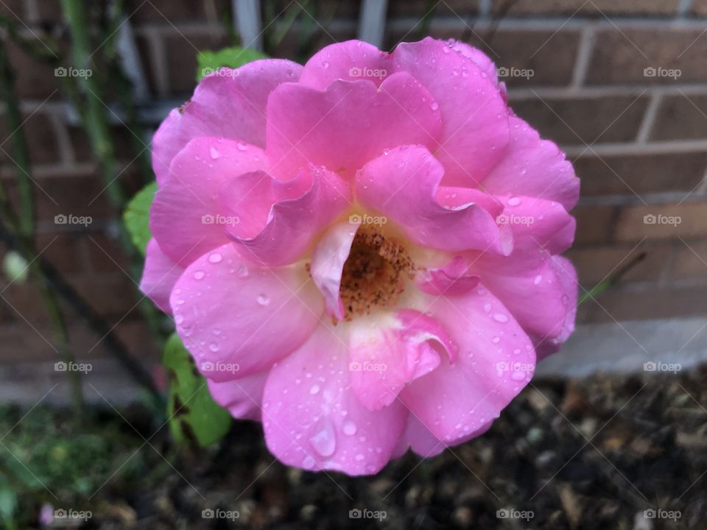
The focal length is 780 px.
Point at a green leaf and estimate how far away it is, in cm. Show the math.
Location: (191, 400)
Edges: (169, 339), (208, 444)
Span in the image = √((208 − 169)² + (444 − 339)²) = 112 px
Actual span ≈ 2.9 cm
Depth = focal length × actual span ÷ span in the image = 780 × 2.9 ÷ 112 = 20.2 cm
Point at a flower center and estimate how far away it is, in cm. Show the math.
Location: (373, 273)
Edges: (350, 319), (384, 237)
Span in the image = √((384 − 350)² + (319 − 237)²) = 89 px
Actual span ≈ 2.1 cm
Depth = focal length × actual span ÷ span in the image = 780 × 2.1 ÷ 89 = 18.4 cm
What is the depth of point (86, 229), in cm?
28.3
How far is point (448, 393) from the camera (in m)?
0.165
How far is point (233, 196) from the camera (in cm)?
15.0
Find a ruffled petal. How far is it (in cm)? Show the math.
Location: (347, 124)
Edges: (267, 137), (437, 109)
Span in the image = √((437 − 267)² + (137 − 109)²) = 172 px
Actual span ≈ 3.3 cm
Depth = focal length × actual span ÷ span in the image = 780 × 3.3 ÷ 172 = 15.0 cm
